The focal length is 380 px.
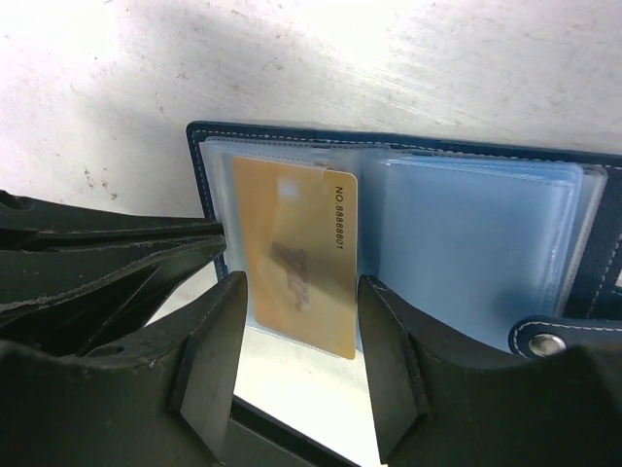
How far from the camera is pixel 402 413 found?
8.1cm

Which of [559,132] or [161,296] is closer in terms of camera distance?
[559,132]

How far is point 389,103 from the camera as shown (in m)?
0.13

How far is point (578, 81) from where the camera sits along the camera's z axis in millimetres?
104

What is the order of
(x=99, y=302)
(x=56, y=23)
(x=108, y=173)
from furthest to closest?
1. (x=108, y=173)
2. (x=56, y=23)
3. (x=99, y=302)

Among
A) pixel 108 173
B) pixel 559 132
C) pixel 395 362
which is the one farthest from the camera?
pixel 108 173

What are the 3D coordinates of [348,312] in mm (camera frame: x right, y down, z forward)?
(16, 33, 158)

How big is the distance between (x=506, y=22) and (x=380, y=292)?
84mm

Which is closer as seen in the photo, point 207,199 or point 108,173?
point 207,199

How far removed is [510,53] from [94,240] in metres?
0.14

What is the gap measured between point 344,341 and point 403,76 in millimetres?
109

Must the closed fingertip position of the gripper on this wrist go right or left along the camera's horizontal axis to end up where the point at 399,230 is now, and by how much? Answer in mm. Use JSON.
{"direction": "right", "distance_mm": 35}

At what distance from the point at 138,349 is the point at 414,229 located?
9.3cm

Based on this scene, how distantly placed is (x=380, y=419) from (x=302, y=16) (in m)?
0.12

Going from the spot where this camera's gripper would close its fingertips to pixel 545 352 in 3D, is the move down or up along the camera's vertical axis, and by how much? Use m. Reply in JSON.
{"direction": "down", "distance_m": 0.020}

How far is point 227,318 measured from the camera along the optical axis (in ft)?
0.37

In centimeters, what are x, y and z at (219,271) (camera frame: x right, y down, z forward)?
(-4.7, 2.1, 19.9)

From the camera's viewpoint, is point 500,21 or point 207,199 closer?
point 500,21

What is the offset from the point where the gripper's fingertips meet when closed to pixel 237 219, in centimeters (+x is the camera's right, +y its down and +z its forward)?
(-2.7, -2.4, 1.4)

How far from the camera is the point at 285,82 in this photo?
0.14 m

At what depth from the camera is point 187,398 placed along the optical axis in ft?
0.24

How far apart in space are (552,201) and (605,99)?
3.0 cm

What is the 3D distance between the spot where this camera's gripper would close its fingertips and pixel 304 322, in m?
0.03

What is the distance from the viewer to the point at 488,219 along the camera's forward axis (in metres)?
0.12

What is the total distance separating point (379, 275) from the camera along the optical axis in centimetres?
14.7

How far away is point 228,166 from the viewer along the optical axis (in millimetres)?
153

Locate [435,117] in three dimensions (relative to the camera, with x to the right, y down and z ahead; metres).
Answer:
(0.041, -0.037, 0.123)
